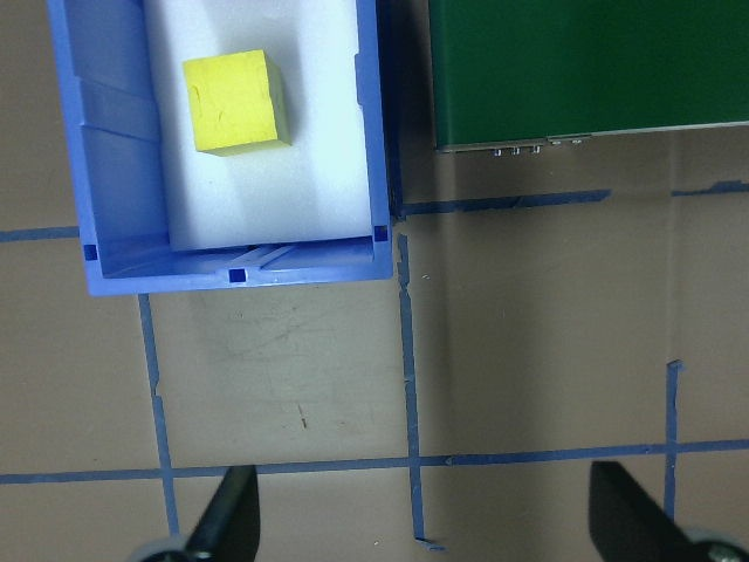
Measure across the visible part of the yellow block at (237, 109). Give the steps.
Actual size ~ 6.4 cm
Edges: (229, 55), (244, 148)
Size in the image = sqrt((244 - 229)**2 + (148 - 55)**2) = 94 px
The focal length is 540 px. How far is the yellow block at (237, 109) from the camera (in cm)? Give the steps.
Depth = focal length * actual size / size in the image = 540 * 6.4 / 94 = 36.8 cm
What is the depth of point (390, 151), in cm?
47.0
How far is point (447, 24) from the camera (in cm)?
38.4
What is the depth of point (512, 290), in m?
0.486
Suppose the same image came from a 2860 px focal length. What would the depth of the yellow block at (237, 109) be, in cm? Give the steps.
Depth = focal length * actual size / size in the image = 2860 * 6.4 / 94 = 194.7 cm
